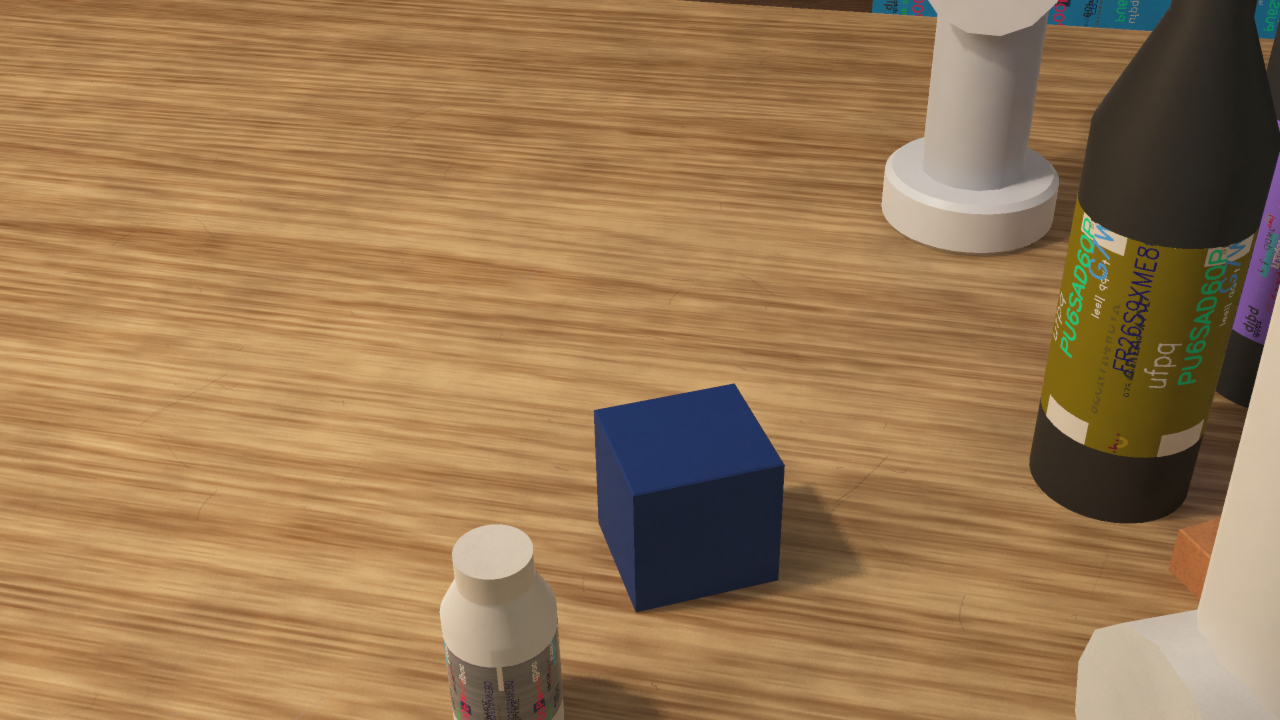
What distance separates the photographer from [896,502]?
26.75 inches

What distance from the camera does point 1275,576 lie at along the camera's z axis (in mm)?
340

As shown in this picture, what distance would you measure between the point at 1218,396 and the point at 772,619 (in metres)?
0.297

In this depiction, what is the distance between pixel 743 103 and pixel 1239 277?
0.520 meters

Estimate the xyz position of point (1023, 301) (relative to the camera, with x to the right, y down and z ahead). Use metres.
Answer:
(0.226, -0.034, 0.826)

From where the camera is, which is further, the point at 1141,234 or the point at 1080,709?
the point at 1141,234

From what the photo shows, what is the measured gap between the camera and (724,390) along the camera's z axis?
64.1 cm

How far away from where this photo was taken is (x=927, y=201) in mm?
861

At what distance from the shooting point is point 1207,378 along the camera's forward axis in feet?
2.050

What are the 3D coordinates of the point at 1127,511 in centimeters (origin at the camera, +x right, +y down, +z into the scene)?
(22.9, 7.1, 66.0)

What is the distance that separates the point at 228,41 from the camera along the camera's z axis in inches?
46.36

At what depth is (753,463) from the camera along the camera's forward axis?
1.958 feet

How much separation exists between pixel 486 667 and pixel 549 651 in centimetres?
2.6

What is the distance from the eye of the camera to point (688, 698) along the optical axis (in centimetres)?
58.0

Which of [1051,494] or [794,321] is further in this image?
[794,321]

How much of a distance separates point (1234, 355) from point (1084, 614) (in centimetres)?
19.8
